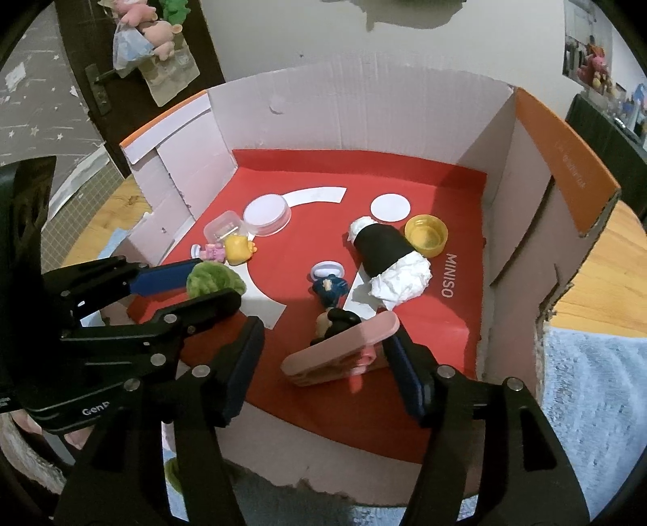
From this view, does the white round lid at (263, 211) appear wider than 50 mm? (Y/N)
N
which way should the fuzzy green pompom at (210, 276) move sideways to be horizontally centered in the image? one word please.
right
